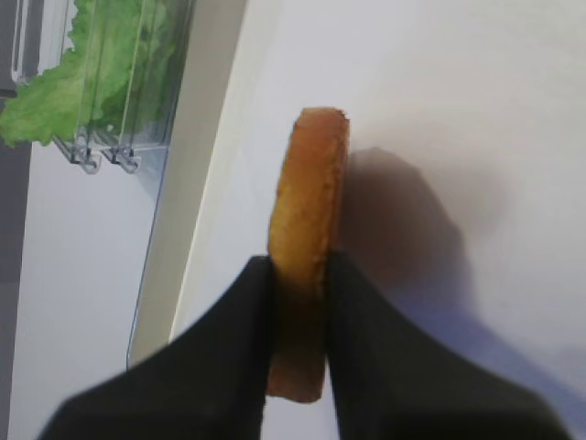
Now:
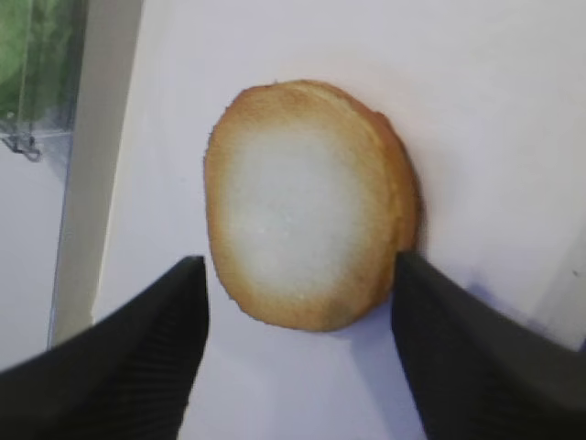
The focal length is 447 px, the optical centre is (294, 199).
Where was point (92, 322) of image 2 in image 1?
[170, 332]
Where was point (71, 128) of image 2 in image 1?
[167, 143]
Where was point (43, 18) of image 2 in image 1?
[149, 37]
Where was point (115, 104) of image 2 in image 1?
[209, 120]
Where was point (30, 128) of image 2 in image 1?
[131, 141]
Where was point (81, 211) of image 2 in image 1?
[169, 223]
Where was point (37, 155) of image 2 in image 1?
[135, 167]
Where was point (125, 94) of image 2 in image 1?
[219, 111]
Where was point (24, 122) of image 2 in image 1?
[126, 135]
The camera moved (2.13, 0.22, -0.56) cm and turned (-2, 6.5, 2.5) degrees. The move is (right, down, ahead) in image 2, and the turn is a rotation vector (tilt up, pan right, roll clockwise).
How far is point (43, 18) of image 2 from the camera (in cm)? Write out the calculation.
Same point in image 1: (149, 37)
Lens distortion: small
With the camera's turn undone = (149, 37) rotated by (2, -6.5, -2.5) degrees = (80, 19)
Disparity in x = 80 − 43 = 37 px
Pixels from centre = 80 − 294 = -214 px
Depth = (focal length × move right − pixels from centre × move ahead) / disparity = (447 × 2.13 − (-214) × (-0.56)) / 37 = (952.11 − 119.84) / 37 = 832.27 / 37 = 22.5 cm
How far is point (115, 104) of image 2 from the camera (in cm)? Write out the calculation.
Same point in image 1: (209, 120)
Lens distortion: small
With the camera's turn undone = (209, 120) rotated by (2, -6.5, -2.5) degrees = (150, 106)
Disparity in x = 150 − 115 = 35 px
Pixels from centre = 150 − 294 = -144 px
Depth = (focal length × move right − pixels from centre × move ahead) / disparity = (447 × 2.13 − (-144) × (-0.56)) / 35 = (952.11 − 80.64) / 35 = 871.47 / 35 = 24.9 cm
